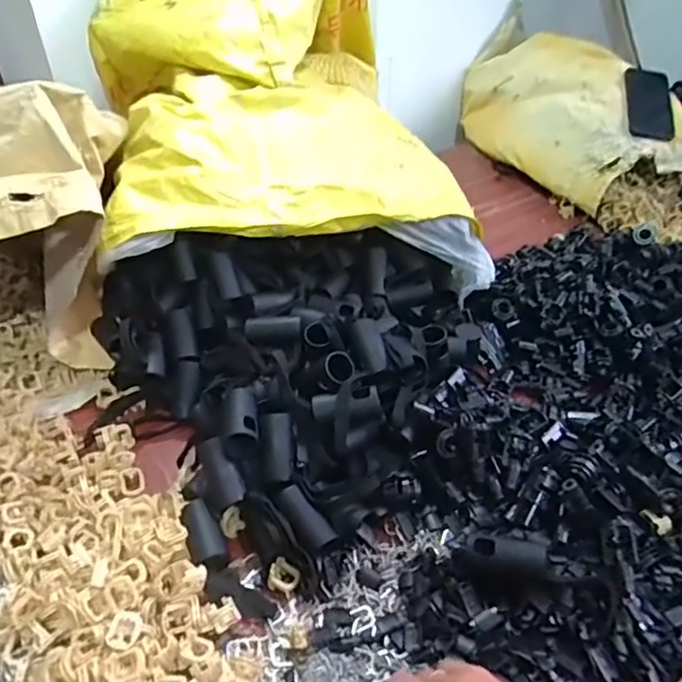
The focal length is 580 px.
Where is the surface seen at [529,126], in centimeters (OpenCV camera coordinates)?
(36.2, -41.3, 111.1)

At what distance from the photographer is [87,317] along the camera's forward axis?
68.8cm

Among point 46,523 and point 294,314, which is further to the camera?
point 294,314

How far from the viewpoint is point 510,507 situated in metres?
0.529

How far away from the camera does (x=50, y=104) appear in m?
0.566

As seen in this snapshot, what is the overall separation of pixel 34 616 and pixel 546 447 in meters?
0.453

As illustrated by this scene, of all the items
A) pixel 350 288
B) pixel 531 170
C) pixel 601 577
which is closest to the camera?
pixel 601 577

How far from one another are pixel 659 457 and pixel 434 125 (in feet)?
3.325

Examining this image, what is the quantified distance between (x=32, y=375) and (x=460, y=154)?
3.139 feet

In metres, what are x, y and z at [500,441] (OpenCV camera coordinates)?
(0.156, 0.098, 0.567)

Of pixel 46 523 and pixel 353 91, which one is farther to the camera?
pixel 353 91

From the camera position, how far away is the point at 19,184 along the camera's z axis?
0.517 meters

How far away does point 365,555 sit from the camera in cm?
50.6

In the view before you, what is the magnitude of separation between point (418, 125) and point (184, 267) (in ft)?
2.941

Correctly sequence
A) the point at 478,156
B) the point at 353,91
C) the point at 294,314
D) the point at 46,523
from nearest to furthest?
1. the point at 46,523
2. the point at 294,314
3. the point at 353,91
4. the point at 478,156

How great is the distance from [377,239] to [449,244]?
3.59 inches

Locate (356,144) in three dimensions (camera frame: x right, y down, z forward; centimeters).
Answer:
(2.0, -24.3, 71.9)

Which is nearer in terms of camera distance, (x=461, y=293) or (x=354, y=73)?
(x=461, y=293)

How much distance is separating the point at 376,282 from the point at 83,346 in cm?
35.1

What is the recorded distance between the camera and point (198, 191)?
0.644 m

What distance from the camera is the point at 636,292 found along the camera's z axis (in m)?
0.699

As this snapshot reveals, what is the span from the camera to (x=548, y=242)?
35.50 inches

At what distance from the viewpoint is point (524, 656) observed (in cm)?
43.3
